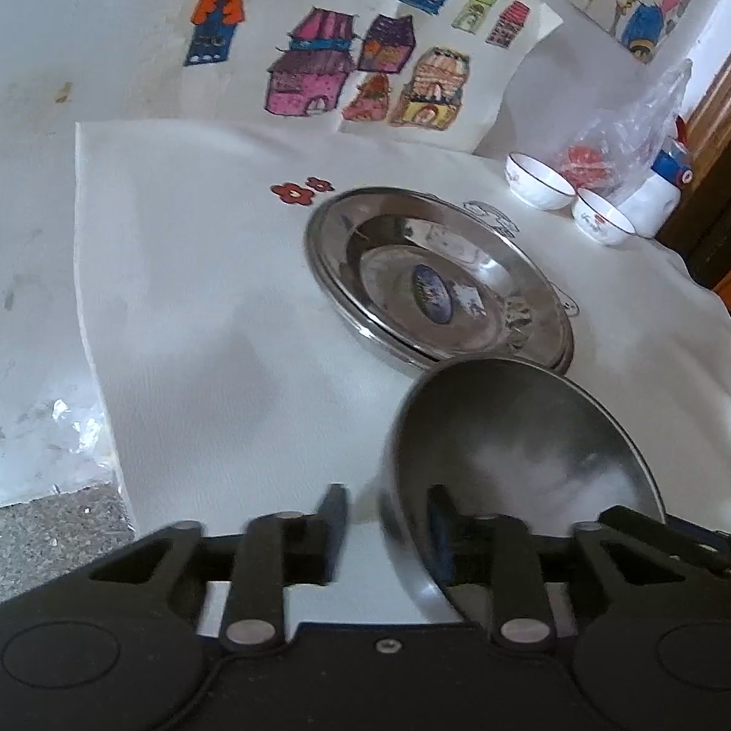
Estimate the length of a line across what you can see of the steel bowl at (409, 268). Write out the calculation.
True size ≈ 15.9 cm
Edges: (315, 212), (565, 367)
Size in pixels = √((565 − 315)² + (367 − 212)²) = 294 px
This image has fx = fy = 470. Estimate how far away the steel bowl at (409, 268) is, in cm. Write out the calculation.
Depth = focal length × true size ÷ size in pixels = 470 × 15.9 ÷ 294 = 25.4 cm
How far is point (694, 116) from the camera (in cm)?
53.6
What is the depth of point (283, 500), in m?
0.17
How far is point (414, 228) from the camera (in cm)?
29.4
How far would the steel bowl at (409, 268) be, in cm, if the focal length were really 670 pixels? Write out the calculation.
Depth = focal length × true size ÷ size in pixels = 670 × 15.9 ÷ 294 = 36.2 cm
